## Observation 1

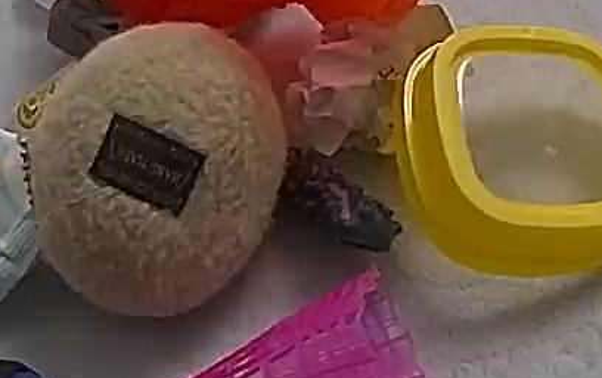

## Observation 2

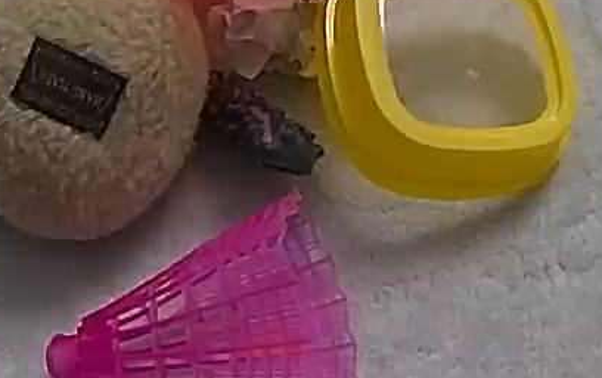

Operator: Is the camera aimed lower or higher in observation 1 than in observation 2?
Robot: higher
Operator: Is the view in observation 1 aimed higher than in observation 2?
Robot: yes
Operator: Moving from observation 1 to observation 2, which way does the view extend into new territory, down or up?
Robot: down
